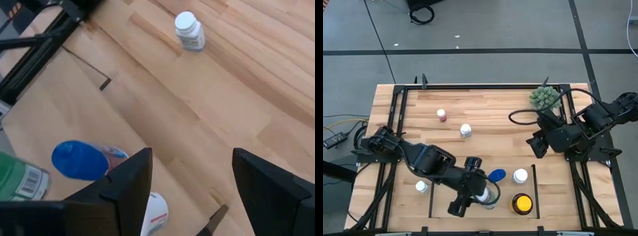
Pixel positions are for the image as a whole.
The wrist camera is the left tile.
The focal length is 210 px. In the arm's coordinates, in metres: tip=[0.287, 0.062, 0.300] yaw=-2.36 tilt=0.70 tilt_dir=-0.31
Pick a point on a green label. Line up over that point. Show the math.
Green label: at (0, 174)
Where the gripper would land: (241, 168)
Offset right in the image ≈ -0.230 m
Offset up in the image ≈ -0.014 m
Image right, in the arm's axes = (cos(yaw), sin(yaw)) = (cos(-2.36), sin(-2.36)) = (-0.710, -0.704)
Image up, in the arm's axes = (-sin(yaw), cos(yaw)) = (0.704, -0.710)
Move = offset right × image right + offset up × image up = -0.230 × (-0.710, -0.704) + (-0.014) × (0.704, -0.710) = (0.153, 0.172) m
Target = tip + move = (0.287, 0.062) + (0.153, 0.172) = (0.440, 0.234) m
Length of the move = √(0.153² + 0.172²) = 0.230 m
Lined up to begin with (within 0.02 m)? 0.230 ≥ 0.02, so no
